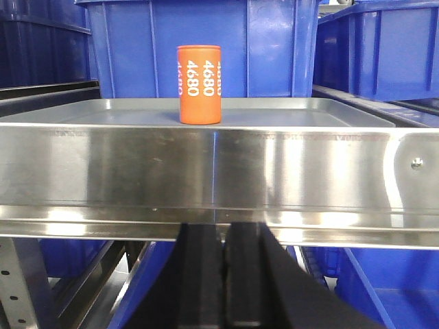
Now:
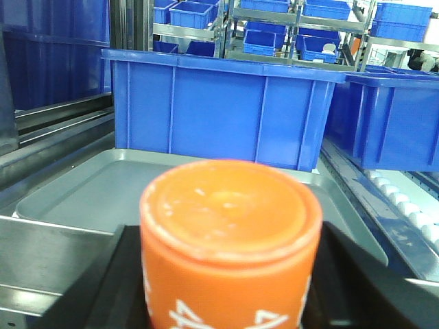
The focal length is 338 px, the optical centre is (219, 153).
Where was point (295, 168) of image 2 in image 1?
[290, 95]
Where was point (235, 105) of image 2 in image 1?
[219, 36]
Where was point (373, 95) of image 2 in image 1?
[360, 22]
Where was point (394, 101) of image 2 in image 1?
[383, 25]
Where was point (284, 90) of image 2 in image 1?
[267, 11]
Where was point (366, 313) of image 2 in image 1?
on the gripper
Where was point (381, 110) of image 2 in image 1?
[372, 37]
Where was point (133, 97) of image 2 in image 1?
[113, 42]
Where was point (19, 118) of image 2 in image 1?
[2, 92]
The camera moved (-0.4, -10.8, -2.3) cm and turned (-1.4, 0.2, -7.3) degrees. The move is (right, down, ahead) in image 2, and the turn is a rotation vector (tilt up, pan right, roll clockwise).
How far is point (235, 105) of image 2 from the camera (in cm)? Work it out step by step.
Match in image 1: (219, 36)
Lens distortion: small
Without the rotation = (219, 36) rotated by (1.4, -0.2, 7.3) degrees = (233, 28)
Shift in y = 28 − 105 = -77 px
Pixels from centre = 28 − 153 = -125 px
Depth = (focal length × move down − pixels from centre × move ahead) ÷ shift = (338 × (-10.8) − (-125) × (-2.3)) ÷ (-77) = (-3650.4 − 287.5) ÷ (-77) = -3937.9 ÷ (-77) = 51.1 cm
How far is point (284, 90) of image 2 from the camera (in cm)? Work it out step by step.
Match in image 1: (267, 11)
Lens distortion: small
Without the rotation = (267, 11) rotated by (1.4, -0.2, 7.3) degrees = (285, 9)
Shift in y = 9 − 90 = -81 px
Pixels from centre = 9 − 153 = -144 px
Depth = (focal length × move down − pixels from centre × move ahead) ÷ shift = (338 × (-10.8) − (-144) × (-2.3)) ÷ (-81) = (-3650.4 − 331.2) ÷ (-81) = -3981.6 ÷ (-81) = 49.2 cm
